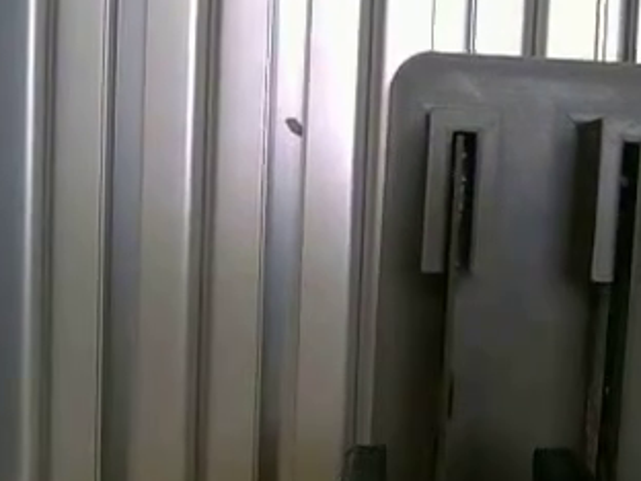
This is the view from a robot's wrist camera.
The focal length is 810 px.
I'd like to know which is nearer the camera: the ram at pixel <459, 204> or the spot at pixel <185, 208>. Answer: the ram at pixel <459, 204>
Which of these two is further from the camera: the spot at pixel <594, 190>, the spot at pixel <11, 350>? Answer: the spot at pixel <11, 350>
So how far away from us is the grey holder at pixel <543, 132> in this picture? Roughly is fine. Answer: 19 cm
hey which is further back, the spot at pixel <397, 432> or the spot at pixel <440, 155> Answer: the spot at pixel <397, 432>
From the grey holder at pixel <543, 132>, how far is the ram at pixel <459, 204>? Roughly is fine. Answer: 4 cm
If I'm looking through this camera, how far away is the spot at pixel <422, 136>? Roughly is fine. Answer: 19 cm
